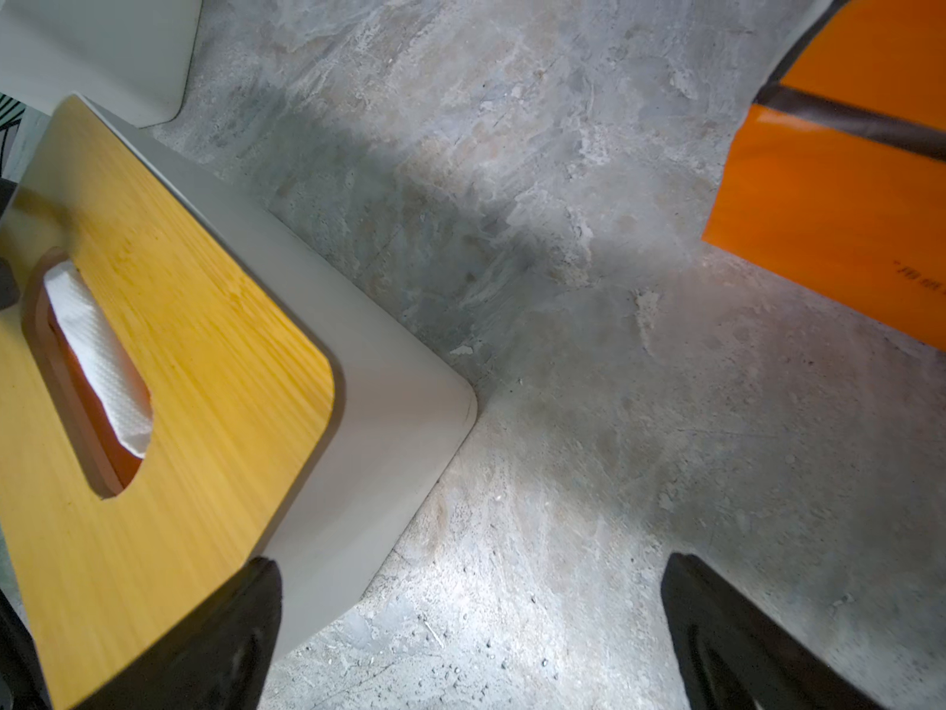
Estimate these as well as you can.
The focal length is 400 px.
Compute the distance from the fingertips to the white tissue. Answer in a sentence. That's about 144 mm.
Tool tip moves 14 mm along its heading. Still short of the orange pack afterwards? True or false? True
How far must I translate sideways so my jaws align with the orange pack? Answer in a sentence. My estimate is 86 mm to the right.
